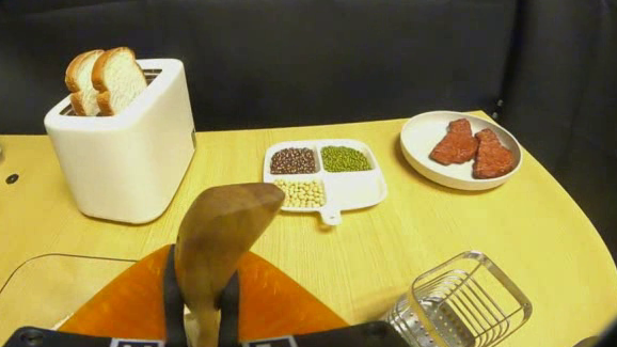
Which is nearer in depth, the spot at (x=271, y=227) or the spot at (x=367, y=169)? the spot at (x=271, y=227)
how far apart the spot at (x=367, y=169) and the spot at (x=44, y=308) 43cm
Distance, the spot at (x=170, y=281) to the spot at (x=381, y=73)? 65cm
